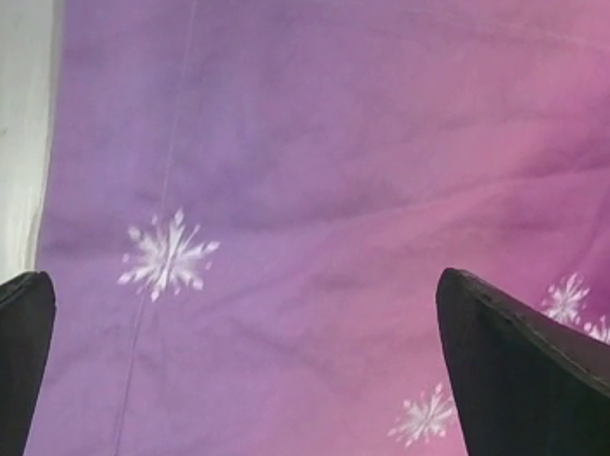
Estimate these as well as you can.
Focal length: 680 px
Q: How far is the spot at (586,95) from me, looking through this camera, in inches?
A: 12.9 in
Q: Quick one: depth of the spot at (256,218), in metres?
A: 0.293 m
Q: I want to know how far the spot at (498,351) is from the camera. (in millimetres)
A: 118 mm
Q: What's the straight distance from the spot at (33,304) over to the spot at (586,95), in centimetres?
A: 28.2 cm
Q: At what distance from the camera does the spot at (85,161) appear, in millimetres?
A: 258 mm
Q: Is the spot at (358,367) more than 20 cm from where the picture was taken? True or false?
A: true
